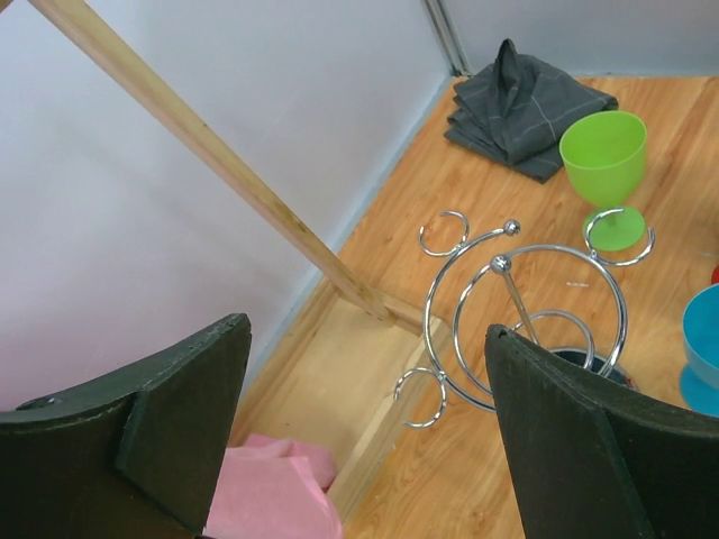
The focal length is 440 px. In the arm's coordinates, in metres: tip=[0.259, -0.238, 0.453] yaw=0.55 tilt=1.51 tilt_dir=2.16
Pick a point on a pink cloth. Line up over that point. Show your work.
Pink cloth: pixel (273, 482)
Spot straight below the gripper: (571, 506)
Gap right in the image ≈ -0.208 m
Gap up in the image ≈ 0.001 m
Image right, in the arm's axes = (cos(yaw), sin(yaw)) = (cos(0.55), sin(0.55)) = (0.853, 0.523)
Image up, in the arm's axes = (-sin(yaw), cos(yaw)) = (-0.523, 0.853)
Move = gap right × image right + gap up × image up = -0.208 × (0.853, 0.523) + 0.001 × (-0.523, 0.853) = (-0.178, -0.108) m
Target = tip + move = (0.259, -0.238) + (-0.178, -0.108) = (0.081, -0.346) m
Length of the move = √((-0.178)² + (-0.108)²) = 0.208 m
Lined up before the move (within 0.02 m)? 0.208 ≥ 0.02, so no
